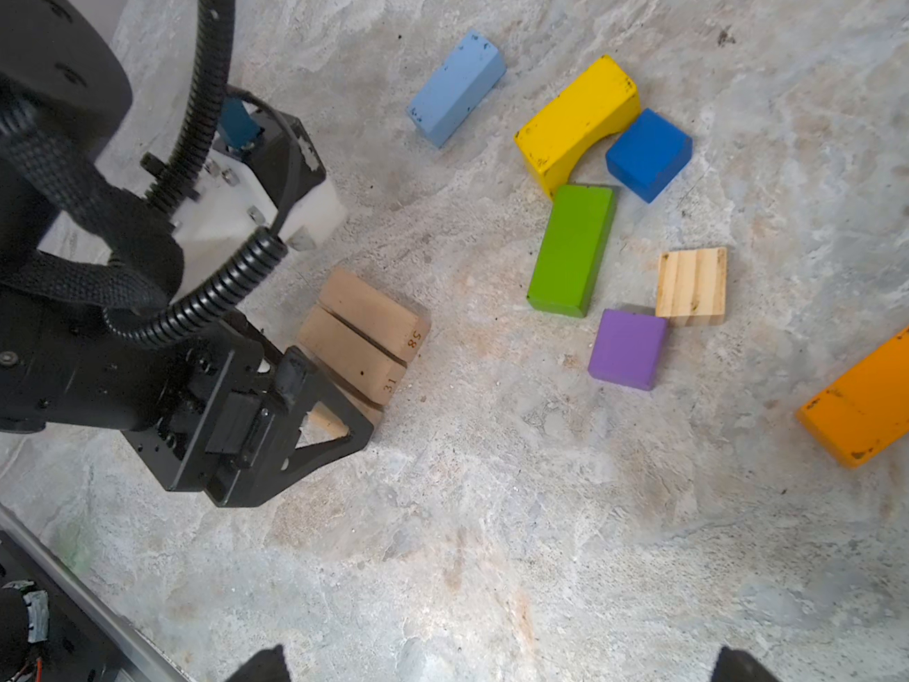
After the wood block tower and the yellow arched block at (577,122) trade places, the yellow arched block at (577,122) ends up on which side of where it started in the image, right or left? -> left
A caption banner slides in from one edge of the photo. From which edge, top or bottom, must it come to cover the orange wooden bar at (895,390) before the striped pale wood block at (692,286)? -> bottom
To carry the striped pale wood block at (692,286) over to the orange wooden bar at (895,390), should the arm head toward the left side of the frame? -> no
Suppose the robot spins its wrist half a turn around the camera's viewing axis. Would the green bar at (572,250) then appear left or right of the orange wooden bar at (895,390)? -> right
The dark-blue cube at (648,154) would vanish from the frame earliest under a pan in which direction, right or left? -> left
